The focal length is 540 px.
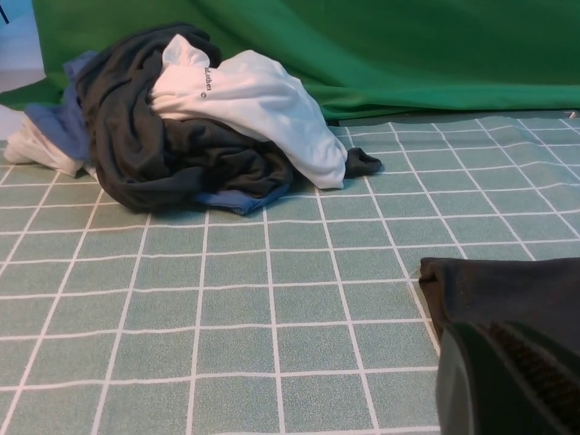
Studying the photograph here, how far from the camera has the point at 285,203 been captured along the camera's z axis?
463 mm

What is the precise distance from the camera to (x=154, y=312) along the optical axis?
35.0 cm

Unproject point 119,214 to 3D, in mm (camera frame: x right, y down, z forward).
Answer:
(-141, -3, 448)

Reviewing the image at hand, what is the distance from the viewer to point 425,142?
56.4 cm

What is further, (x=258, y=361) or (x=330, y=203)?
(x=330, y=203)

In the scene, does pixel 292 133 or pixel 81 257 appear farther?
pixel 292 133

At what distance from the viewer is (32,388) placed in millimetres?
299

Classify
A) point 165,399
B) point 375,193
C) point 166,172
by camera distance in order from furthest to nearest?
point 375,193 > point 166,172 > point 165,399

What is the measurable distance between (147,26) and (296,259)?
0.36m

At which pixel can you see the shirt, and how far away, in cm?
(550, 290), 36.0 cm

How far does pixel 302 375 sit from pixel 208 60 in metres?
0.31

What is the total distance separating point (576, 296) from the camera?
356 mm

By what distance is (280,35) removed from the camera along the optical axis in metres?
0.61

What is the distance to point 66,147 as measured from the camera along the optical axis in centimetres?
48.0

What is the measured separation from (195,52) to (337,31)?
19.9 cm

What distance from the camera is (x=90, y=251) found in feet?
1.33

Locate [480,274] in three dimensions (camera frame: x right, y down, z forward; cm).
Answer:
(12.7, 3.8, 36.9)

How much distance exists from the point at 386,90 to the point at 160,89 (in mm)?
287
